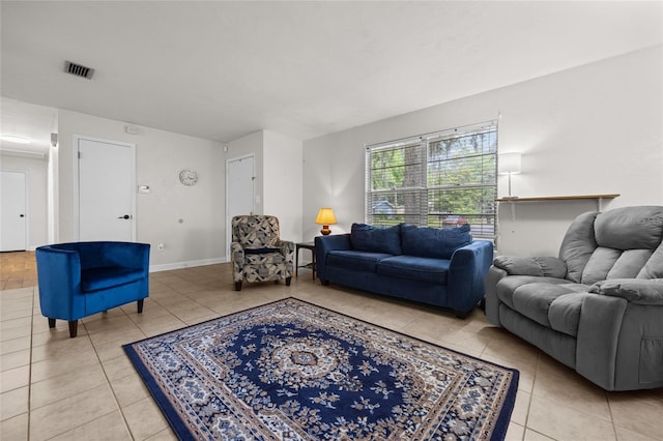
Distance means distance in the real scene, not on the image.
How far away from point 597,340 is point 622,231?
3.77 ft

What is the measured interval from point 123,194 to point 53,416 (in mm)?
4057

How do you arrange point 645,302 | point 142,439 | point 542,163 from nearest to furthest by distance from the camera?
point 142,439, point 645,302, point 542,163

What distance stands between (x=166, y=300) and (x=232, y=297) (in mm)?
754

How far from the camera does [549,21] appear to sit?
7.01ft

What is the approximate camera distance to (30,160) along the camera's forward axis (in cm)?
705

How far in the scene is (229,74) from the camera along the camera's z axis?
295 centimetres

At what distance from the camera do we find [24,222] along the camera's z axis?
7.02m

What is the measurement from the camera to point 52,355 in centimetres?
195

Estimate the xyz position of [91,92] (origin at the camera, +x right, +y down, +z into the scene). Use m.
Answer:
(-3.02, -1.61, 3.40)

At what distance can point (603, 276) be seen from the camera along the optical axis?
2.08 metres

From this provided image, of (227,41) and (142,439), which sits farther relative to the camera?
(227,41)

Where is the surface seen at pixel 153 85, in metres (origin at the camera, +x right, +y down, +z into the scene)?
(-2.12, -1.61, 3.22)

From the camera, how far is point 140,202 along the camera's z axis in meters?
4.70

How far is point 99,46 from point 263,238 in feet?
9.01

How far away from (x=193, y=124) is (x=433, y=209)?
164 inches

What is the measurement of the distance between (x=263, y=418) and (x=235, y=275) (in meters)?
2.38

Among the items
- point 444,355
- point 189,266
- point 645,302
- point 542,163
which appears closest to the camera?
point 645,302

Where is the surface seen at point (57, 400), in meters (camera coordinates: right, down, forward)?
(-1.49, 0.98, 1.47)

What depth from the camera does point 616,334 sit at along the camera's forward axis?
145cm

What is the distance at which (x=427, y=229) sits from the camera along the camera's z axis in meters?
3.43

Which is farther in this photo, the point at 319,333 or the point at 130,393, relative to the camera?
the point at 319,333

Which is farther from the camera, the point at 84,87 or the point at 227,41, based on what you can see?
the point at 84,87
